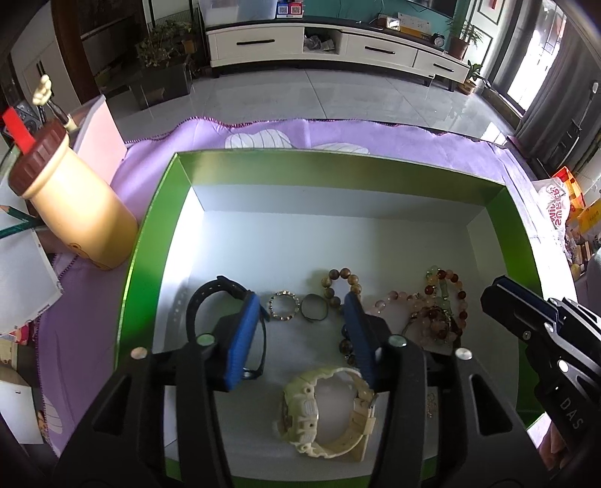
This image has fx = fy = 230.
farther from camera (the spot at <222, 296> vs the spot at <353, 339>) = spot at <222, 296>
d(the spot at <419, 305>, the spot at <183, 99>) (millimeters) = 1550
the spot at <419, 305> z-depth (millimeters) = 159
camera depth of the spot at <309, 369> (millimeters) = 143
